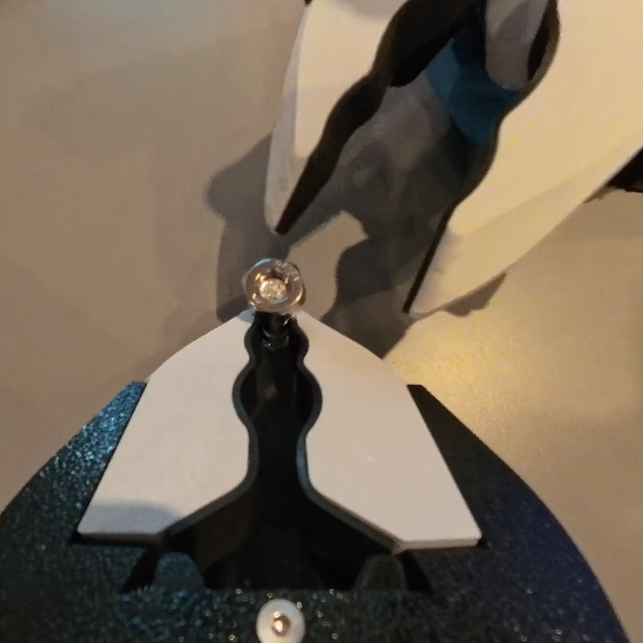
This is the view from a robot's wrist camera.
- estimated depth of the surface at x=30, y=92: 0.183 m
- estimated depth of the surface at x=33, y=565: 0.052 m
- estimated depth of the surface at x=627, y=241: 0.184 m
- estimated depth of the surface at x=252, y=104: 0.193 m
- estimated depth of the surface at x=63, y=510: 0.060 m
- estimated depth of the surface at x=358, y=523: 0.065 m
